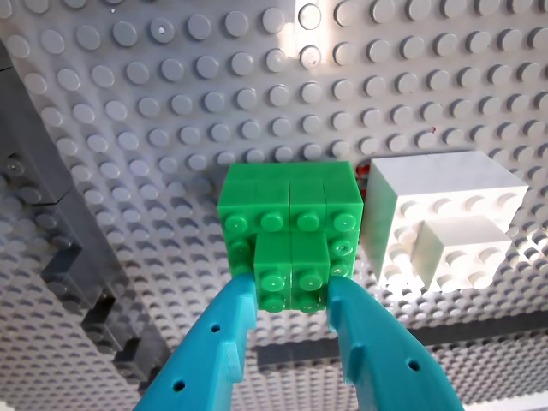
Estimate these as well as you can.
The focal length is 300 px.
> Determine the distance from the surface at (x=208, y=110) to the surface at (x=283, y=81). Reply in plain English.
I'd say 1.9 centimetres.
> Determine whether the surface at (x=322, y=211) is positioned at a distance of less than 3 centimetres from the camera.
No.
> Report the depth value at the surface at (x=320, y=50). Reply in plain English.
About 6.7 centimetres from the camera.
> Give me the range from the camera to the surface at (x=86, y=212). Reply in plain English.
Close to 8.7 centimetres.
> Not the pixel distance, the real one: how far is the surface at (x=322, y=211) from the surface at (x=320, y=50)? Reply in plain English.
Just about 3.6 centimetres.
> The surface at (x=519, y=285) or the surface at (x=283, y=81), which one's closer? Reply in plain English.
It's the surface at (x=283, y=81).
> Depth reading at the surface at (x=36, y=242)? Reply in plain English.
Close to 9.3 centimetres.
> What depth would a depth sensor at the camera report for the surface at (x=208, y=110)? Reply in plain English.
7.3 centimetres or so.
